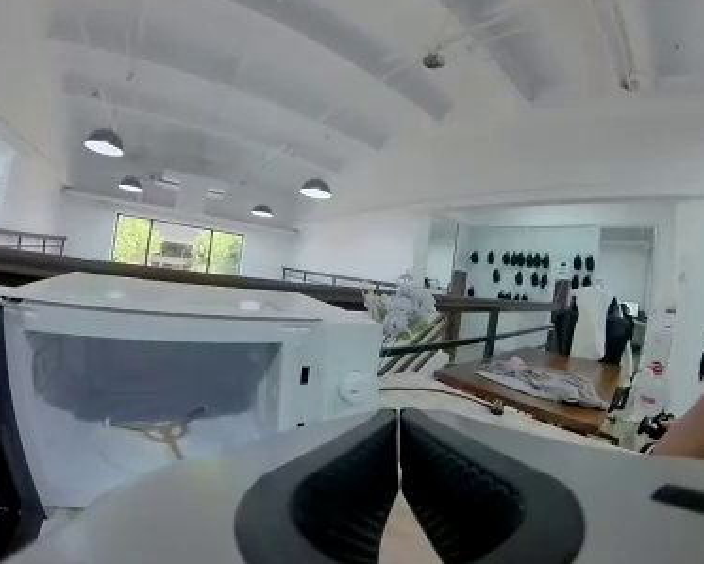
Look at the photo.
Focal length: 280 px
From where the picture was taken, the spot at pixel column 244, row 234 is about 217.9 inches away.
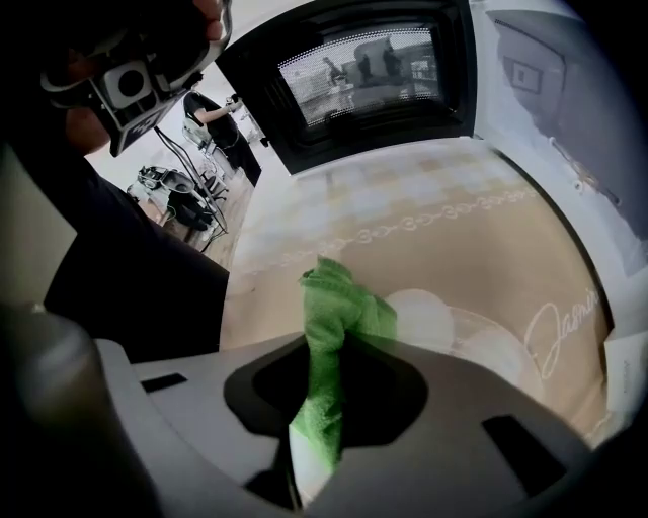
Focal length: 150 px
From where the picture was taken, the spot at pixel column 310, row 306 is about 3.8 inches away.
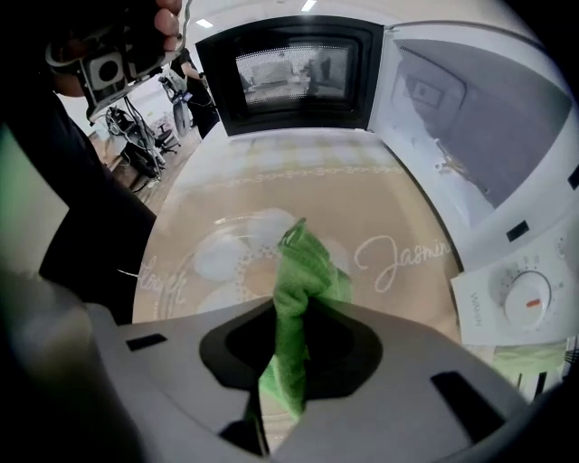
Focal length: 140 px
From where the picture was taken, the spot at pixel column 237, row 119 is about 10.1 inches away.
